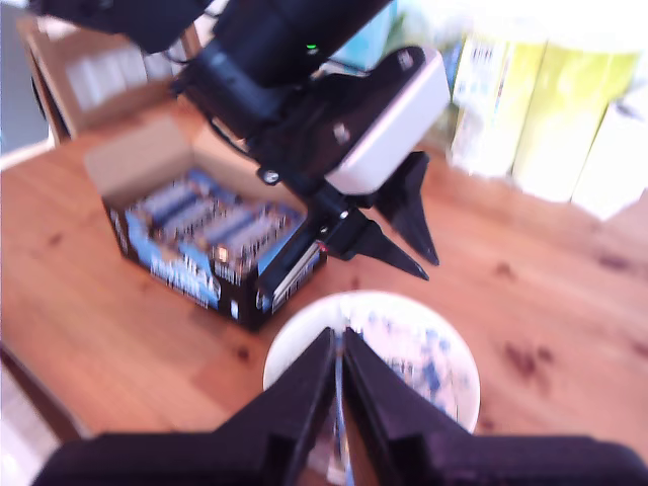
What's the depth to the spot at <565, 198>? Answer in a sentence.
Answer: Along the camera's viewing axis, the spot at <565, 198> is 69.0 centimetres out.
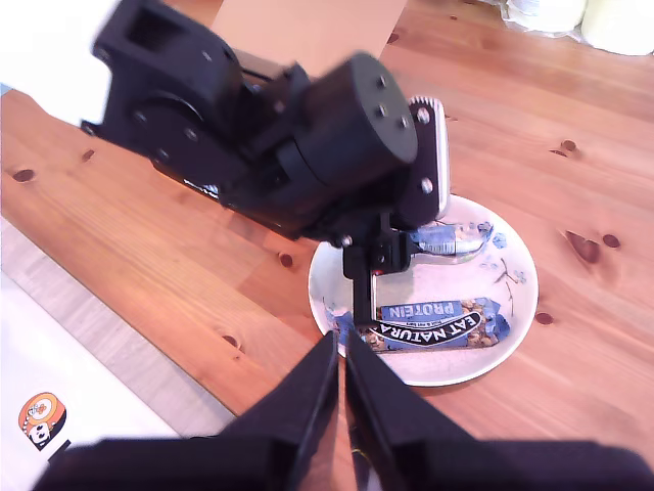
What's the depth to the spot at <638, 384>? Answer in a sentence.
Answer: Along the camera's viewing axis, the spot at <638, 384> is 36.4 centimetres out.
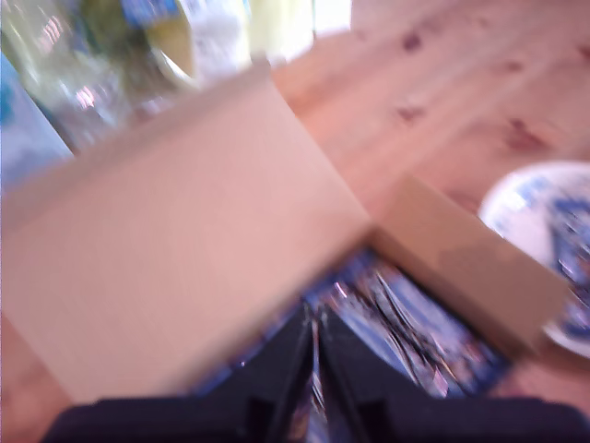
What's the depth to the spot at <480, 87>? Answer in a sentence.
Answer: Along the camera's viewing axis, the spot at <480, 87> is 52.1 centimetres out.
